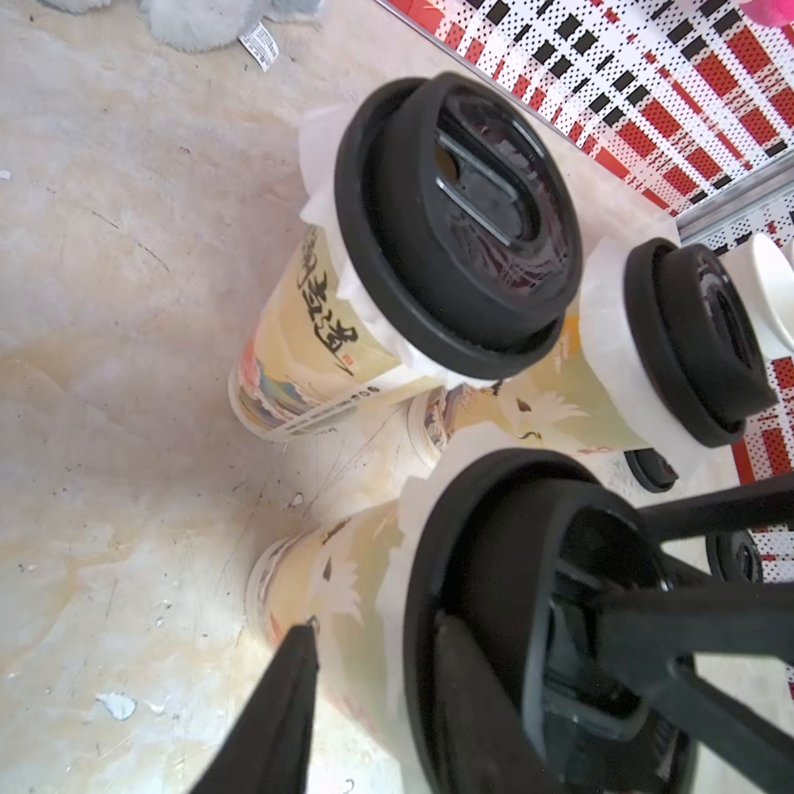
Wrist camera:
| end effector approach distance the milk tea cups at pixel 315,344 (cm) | 8 |
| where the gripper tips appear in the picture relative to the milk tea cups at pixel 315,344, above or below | below |
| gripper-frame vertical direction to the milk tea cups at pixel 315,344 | up |
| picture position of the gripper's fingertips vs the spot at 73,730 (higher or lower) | higher |
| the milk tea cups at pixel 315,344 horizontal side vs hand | left |
